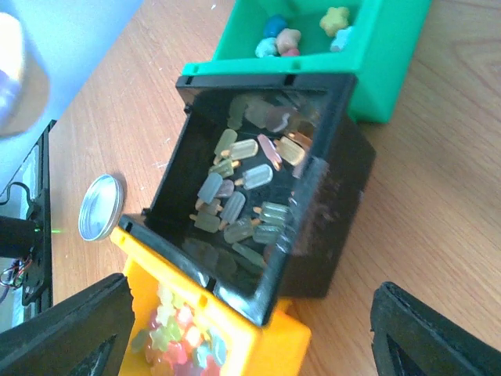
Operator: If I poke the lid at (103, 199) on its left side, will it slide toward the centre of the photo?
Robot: yes
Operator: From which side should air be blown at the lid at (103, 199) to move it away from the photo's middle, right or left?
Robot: right
